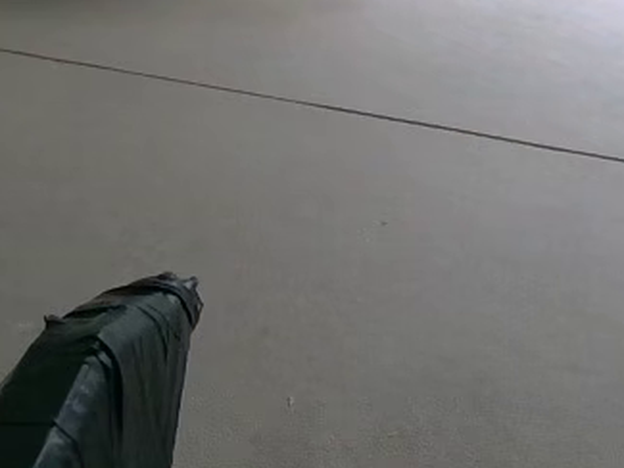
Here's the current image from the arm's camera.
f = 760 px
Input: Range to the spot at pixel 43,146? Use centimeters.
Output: 20.8 centimeters.
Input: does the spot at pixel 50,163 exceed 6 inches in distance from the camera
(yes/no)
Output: Yes.
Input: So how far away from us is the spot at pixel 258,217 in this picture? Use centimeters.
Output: 18.9 centimeters.
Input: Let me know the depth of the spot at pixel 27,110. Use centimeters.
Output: 22.3 centimeters.
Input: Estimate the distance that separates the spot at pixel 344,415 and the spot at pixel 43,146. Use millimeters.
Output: 118 millimeters.
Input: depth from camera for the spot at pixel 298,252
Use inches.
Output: 7.1 inches.
